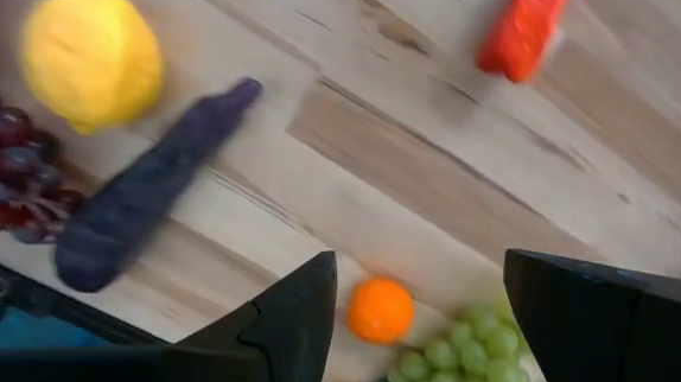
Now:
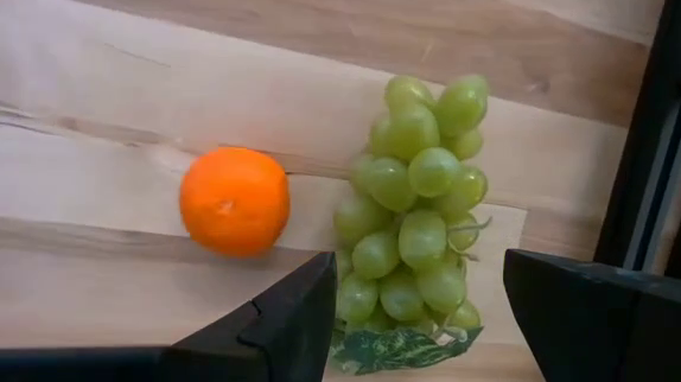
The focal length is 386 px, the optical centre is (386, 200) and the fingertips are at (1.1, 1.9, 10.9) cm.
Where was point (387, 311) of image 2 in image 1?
out of view
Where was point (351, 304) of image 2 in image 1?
out of view
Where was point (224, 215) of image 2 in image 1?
[376, 328]
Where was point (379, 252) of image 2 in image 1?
out of view
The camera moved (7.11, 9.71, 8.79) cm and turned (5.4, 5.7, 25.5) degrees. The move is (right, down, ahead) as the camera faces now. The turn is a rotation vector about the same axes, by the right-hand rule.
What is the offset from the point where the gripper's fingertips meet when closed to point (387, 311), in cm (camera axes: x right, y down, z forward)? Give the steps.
Same point in image 1: out of view, so can't triangulate
Estimated depth ≈ 15.6 cm
Right of the camera = (x - centre x) · depth / focal length = (387 - 386) · 15.6 / 386 = 0.0 cm
Down from the camera = (y - centre y) · depth / focal length = (311 - 200) · 15.6 / 386 = 4.5 cm
Offset = (right, down, depth) - fingertips = (0.0, 4.5, 15.6) - (1.1, 1.9, 10.9) = (-1.1, 2.6, 4.7) cm
If I closed now, would that point be between the fingertips? no
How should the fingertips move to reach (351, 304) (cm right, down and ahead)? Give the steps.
Same point in image 1: out of view, so can't triangulate
Estimated depth ≈ 15.3 cm
Right of the camera = (x - centre x) · depth / focal length = (351 - 386) · 15.3 / 386 = -1.4 cm
Down from the camera = (y - centre y) · depth / focal length = (304 - 200) · 15.3 / 386 = 4.1 cm
Offset = (right, down, depth) - fingertips = (-1.4, 4.1, 15.3) - (1.1, 1.9, 10.9) = (-2.5, 2.2, 4.4) cm
If I closed now, would that point be between the fingertips? no
